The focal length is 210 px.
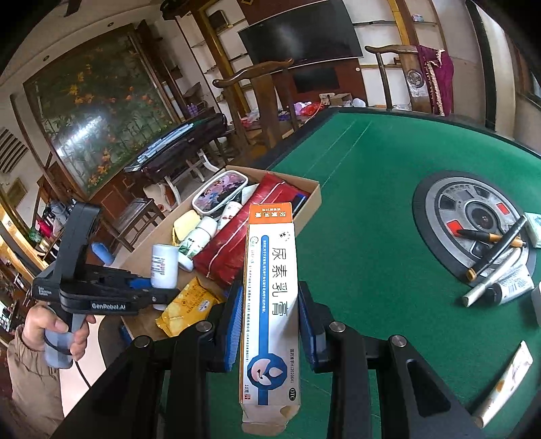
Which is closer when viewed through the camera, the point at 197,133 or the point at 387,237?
the point at 387,237

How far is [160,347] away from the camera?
0.219 feet

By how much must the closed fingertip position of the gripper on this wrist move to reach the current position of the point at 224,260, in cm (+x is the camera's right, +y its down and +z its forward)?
(-5.0, -0.6, 10.4)

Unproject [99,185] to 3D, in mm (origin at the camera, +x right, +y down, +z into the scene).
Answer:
(-2204, -631, 2012)

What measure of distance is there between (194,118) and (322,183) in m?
3.183

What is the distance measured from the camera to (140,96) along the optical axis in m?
2.097

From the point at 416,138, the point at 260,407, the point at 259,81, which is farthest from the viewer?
the point at 259,81

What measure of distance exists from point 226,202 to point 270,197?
8.1 centimetres

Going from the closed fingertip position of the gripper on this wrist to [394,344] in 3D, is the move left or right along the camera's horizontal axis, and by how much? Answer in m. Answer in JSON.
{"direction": "right", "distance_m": 0.047}

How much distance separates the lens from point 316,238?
0.255 m

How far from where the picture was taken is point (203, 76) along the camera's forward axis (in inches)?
88.91

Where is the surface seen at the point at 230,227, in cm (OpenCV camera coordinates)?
(-4.5, -0.7, 25.4)

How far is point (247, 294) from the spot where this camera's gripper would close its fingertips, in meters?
0.031

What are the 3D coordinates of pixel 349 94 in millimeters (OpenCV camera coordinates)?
(837, -1430, 1654)

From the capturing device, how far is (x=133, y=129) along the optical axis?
2.206 meters

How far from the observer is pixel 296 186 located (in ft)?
0.957

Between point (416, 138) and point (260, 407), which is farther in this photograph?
point (416, 138)

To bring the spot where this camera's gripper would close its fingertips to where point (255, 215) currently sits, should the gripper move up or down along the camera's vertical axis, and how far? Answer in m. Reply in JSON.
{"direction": "up", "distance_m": 0.048}

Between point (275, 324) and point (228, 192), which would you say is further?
point (228, 192)

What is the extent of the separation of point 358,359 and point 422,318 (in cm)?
14.6

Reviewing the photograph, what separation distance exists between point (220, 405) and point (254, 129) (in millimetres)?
2505

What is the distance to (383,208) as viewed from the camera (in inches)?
9.76

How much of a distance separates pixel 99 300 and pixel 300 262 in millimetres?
215

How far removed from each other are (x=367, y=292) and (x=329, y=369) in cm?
14.3

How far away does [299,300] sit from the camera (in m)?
0.097

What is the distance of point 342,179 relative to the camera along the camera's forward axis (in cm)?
32.1

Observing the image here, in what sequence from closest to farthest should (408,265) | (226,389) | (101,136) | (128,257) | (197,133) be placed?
(226,389), (408,265), (128,257), (197,133), (101,136)
